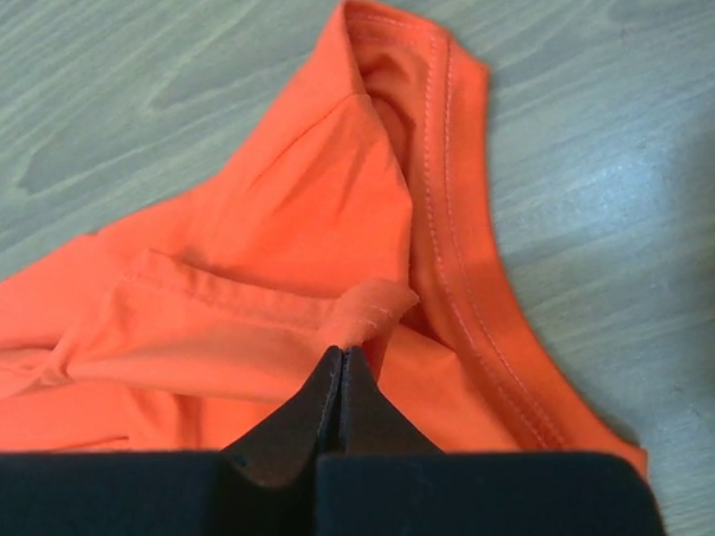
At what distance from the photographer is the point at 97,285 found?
30.4cm

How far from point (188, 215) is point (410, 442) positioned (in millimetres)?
228

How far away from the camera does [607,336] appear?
0.720 feet

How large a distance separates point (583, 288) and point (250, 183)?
155mm

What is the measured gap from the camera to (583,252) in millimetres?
222

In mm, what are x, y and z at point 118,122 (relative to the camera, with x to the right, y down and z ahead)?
(-132, -80, 306)

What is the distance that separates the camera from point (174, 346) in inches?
10.78

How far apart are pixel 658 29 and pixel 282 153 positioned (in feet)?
0.525

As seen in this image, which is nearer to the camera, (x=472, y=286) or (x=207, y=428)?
(x=472, y=286)

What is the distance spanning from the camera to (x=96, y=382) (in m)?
0.311

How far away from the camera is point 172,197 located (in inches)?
11.34

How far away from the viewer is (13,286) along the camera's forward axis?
12.94 inches

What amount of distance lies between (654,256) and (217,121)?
0.214 meters

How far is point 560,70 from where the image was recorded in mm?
224

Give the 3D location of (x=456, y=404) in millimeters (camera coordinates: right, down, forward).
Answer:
(41, 56, 222)

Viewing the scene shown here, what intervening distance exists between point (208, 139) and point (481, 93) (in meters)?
0.140

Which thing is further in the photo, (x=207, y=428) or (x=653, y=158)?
(x=207, y=428)

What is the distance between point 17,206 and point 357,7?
0.241 meters

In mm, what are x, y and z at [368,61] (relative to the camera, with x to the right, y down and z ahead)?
(5, -89, 240)

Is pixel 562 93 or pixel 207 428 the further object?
pixel 207 428

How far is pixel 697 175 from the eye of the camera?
0.679ft
